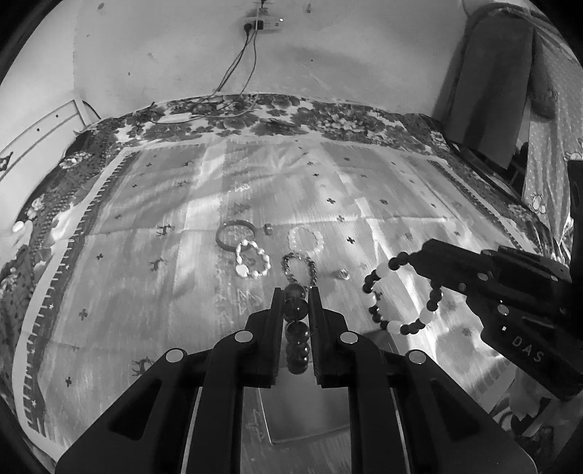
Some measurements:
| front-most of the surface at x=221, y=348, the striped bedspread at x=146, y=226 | the surface at x=221, y=348 |
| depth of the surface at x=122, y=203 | 39.2 cm |
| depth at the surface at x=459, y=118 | 82.9 cm |
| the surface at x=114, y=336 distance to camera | 20.6 cm |
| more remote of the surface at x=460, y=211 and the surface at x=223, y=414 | the surface at x=460, y=211 |
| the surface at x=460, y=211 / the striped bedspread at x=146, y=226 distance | 83.1 cm |
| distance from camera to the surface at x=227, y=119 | 76.1 cm |
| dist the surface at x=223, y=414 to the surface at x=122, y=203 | 53.0 cm |
